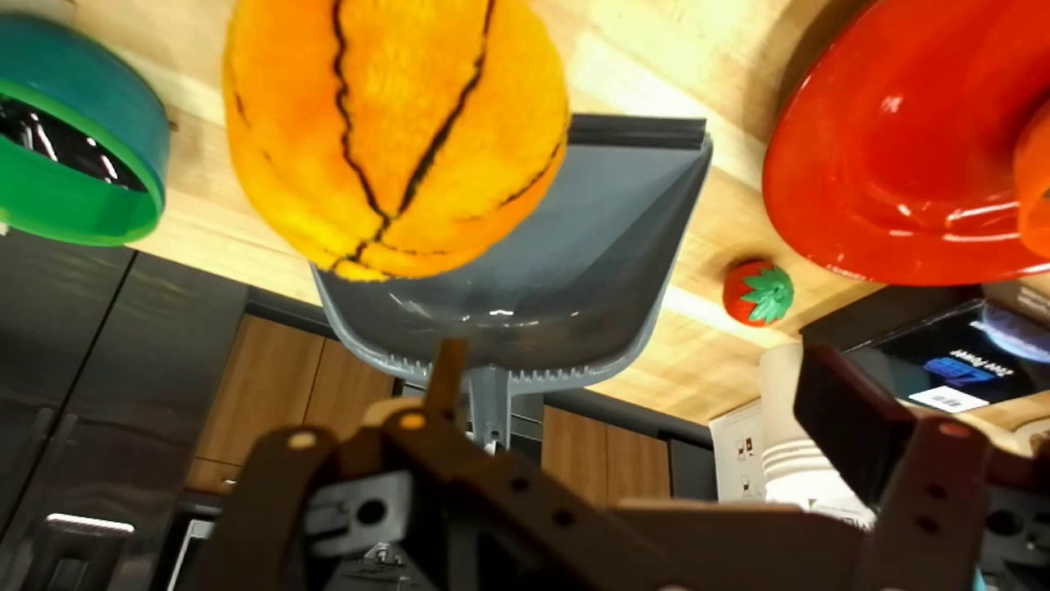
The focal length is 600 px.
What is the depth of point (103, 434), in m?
1.91
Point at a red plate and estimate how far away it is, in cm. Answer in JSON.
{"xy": [886, 189], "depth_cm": 32.5}
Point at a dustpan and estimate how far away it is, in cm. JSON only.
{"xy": [574, 263], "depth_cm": 41.4}
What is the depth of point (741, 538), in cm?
8.9
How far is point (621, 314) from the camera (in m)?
0.41
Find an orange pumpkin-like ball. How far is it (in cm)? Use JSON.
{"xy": [394, 132], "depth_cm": 19.9}
